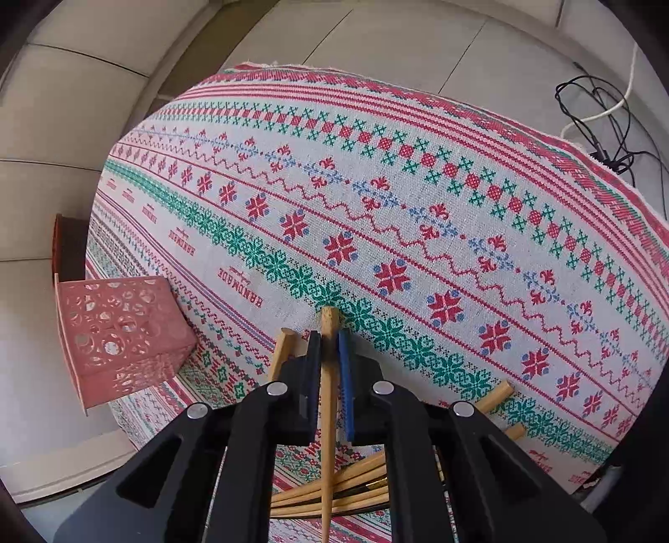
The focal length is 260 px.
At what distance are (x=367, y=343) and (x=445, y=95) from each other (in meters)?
0.43

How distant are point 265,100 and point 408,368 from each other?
184 mm

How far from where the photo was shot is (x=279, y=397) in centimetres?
6.8

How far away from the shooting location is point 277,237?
14.1cm

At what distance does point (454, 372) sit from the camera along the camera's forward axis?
4.24 inches

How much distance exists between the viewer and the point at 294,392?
0.07m

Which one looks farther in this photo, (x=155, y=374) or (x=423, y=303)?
(x=155, y=374)

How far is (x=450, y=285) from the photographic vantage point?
0.11 metres

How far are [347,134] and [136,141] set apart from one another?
0.940 feet

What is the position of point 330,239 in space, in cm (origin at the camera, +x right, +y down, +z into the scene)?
(0.0, -1.9, 12.9)

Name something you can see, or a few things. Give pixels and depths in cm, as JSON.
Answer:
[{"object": "light wooden chopstick", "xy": [329, 401], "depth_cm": 12.7}, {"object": "patterned tablecloth", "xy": [376, 188], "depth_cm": 11.7}]

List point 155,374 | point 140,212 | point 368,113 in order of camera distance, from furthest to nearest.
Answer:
1. point 140,212
2. point 155,374
3. point 368,113

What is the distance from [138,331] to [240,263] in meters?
0.09

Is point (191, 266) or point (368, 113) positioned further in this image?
point (191, 266)

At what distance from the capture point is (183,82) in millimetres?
591

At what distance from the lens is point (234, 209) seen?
0.502ft

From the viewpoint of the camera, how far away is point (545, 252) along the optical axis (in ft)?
0.28

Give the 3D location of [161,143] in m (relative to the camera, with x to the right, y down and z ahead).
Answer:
(-0.174, -0.137, 0.197)
